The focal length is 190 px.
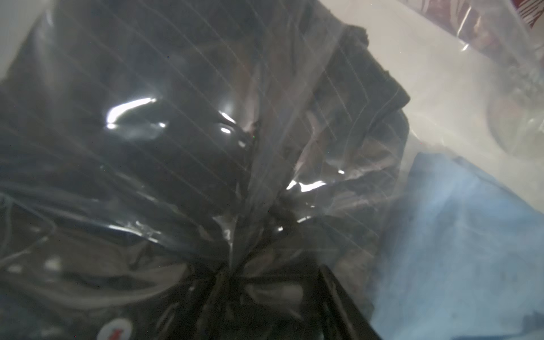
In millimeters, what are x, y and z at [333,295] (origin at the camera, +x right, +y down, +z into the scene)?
(24, 47, 74)

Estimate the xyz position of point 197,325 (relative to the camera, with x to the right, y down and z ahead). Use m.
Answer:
(-0.024, 0.049, 0.062)

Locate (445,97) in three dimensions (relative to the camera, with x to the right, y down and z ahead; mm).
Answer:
(156, -57, 170)

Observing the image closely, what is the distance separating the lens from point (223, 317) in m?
0.08

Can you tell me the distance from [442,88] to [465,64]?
4.9 centimetres

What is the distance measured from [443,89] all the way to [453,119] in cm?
2.8

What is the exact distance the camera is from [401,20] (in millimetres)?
178

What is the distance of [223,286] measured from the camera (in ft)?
0.28

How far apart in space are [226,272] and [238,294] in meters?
0.01

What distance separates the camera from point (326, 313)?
8.0cm

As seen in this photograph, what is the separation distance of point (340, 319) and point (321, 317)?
0.093 ft

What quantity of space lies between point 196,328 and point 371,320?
108 mm

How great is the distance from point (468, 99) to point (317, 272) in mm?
209

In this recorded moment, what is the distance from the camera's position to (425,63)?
173 mm

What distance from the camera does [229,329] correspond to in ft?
0.28

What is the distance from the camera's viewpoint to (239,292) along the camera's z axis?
9.4 centimetres

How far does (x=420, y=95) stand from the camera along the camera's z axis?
0.528 ft

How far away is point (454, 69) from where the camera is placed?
182 mm
